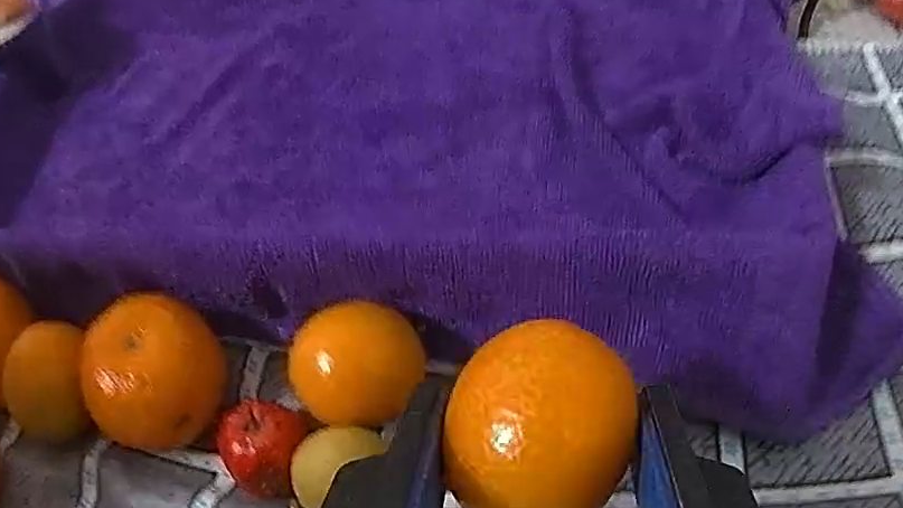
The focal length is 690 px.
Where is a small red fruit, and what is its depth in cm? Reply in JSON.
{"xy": [262, 447], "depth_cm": 14.9}
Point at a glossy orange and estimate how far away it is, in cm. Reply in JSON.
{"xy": [542, 427], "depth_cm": 9.7}
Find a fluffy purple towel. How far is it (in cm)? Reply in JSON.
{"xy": [394, 131], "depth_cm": 23.9}
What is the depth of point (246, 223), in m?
0.213
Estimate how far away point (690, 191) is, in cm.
20.7
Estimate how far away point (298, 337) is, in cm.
16.2
